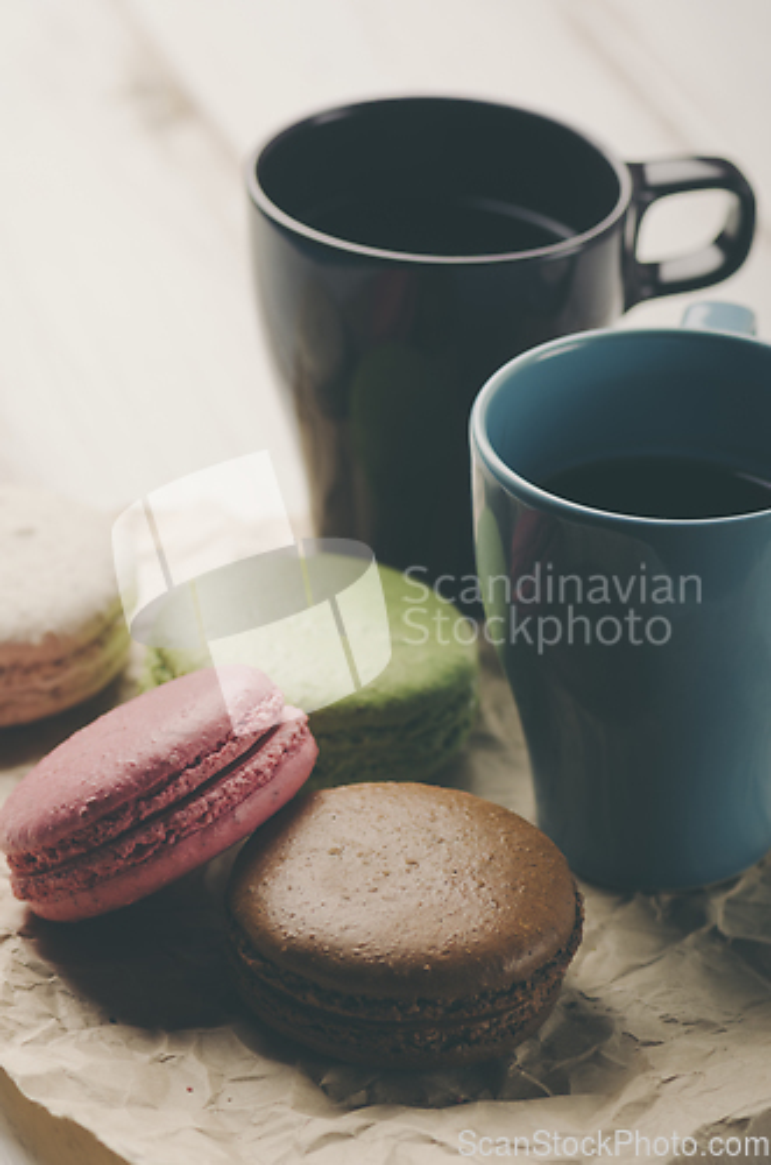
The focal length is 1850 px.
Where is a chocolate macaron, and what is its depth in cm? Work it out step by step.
Location: (401, 923)
Endpoints: (229, 914), (578, 937)
Size in pixels = √((578 − 229)² + (937 − 914)²) = 350 px
True size ≈ 5.5 cm
Depth = focal length × true size / size in pixels = 1850 × 5.5 / 350 = 29.1 cm
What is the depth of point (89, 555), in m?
0.37
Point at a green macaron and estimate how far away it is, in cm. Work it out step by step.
Location: (380, 707)
Endpoints: (143, 683), (476, 690)
Size in pixels = √((476 − 143)² + (690 − 683)²) = 333 px
True size ≈ 6.1 cm
Depth = focal length × true size / size in pixels = 1850 × 6.1 / 333 = 33.9 cm
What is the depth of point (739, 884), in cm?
32.7
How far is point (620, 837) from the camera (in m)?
0.32
